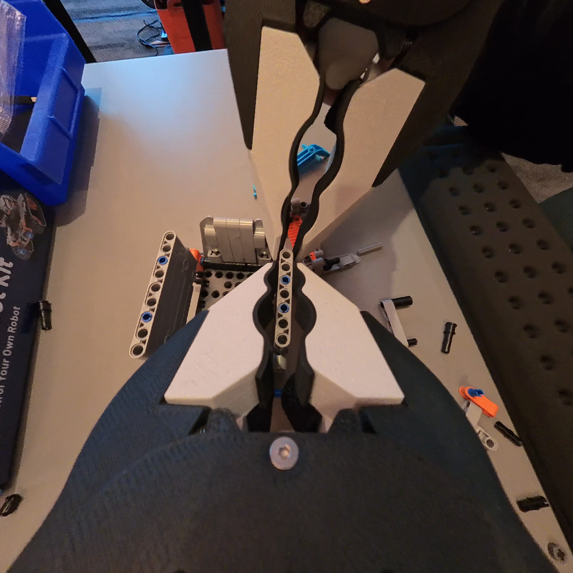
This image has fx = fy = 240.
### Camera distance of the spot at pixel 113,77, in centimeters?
around 32.3 centimeters

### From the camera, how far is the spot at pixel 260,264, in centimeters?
around 17.6 centimeters

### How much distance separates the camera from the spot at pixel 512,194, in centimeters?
around 21.7 centimeters

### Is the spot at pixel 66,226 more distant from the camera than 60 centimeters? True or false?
false

